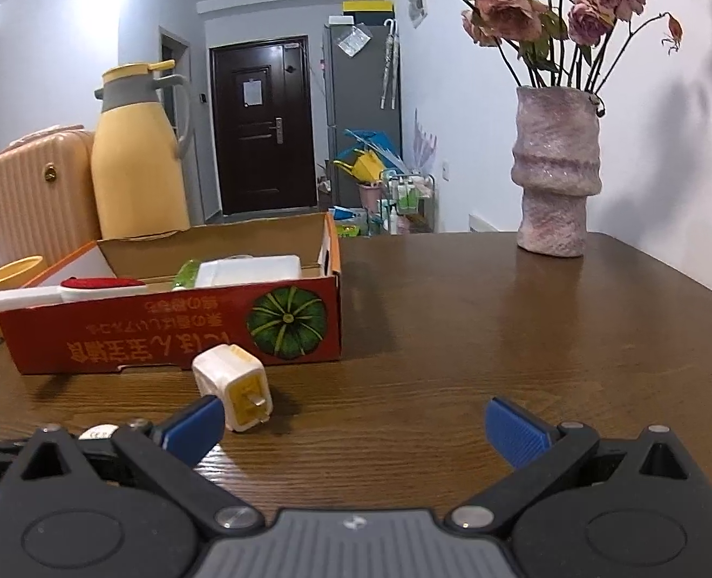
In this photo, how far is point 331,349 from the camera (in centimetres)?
30.1

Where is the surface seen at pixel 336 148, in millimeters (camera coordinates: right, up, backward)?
(-152, 1072, -2928)

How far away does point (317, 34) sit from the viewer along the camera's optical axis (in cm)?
397.5

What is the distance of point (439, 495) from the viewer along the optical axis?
182 mm

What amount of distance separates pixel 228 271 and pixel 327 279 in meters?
0.09

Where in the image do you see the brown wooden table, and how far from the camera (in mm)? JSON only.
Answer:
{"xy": [517, 337], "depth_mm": 328}

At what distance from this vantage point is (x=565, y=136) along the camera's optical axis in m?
0.45

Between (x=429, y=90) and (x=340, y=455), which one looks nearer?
(x=340, y=455)

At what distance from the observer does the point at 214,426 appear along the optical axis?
0.372ft

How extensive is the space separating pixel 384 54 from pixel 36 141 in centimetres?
280.7

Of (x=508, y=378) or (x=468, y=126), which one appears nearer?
(x=508, y=378)

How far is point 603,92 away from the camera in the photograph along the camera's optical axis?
1.963ft

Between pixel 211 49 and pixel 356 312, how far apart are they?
16.051 feet

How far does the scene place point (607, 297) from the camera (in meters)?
0.39

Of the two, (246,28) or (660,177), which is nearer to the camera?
(660,177)

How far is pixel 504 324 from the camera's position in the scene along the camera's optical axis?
13.80 inches

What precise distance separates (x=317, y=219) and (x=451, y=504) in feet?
1.24

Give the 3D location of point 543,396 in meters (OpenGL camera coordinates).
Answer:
(0.130, -0.074, -0.250)
